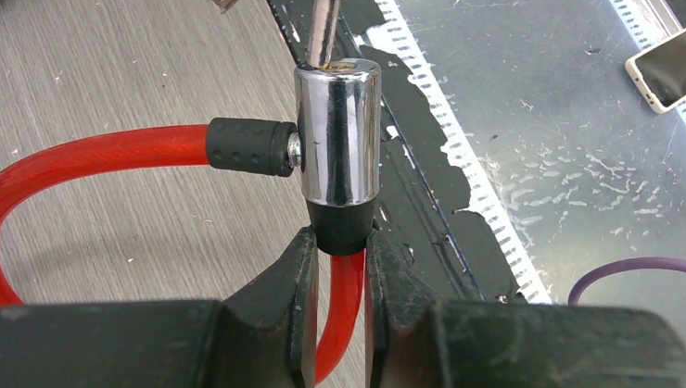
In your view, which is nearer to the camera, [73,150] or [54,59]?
[73,150]

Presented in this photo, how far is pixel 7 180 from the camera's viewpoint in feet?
0.47

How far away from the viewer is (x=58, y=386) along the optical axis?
0.03 m

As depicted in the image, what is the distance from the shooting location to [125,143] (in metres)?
0.13

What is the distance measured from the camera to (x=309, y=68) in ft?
0.35

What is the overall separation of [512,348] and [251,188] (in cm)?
28.9

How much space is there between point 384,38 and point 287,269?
0.34m

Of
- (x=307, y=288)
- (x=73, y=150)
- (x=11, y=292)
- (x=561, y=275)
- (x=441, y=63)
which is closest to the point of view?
(x=307, y=288)

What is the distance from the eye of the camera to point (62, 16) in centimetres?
30.0

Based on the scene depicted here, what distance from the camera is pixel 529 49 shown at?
0.45 m

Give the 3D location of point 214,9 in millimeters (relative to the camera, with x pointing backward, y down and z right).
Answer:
(-343, -159, -111)

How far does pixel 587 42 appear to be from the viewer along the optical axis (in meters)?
0.49

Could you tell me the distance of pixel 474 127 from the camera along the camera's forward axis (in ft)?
1.29

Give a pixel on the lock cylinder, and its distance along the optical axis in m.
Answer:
(338, 132), 0.108 m

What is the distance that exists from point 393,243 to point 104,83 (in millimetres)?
254

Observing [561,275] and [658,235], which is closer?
[561,275]

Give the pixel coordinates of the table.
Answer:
(93, 79)

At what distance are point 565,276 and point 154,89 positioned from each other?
1.295ft

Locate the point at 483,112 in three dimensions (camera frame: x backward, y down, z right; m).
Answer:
(-0.401, -0.082, 0.142)
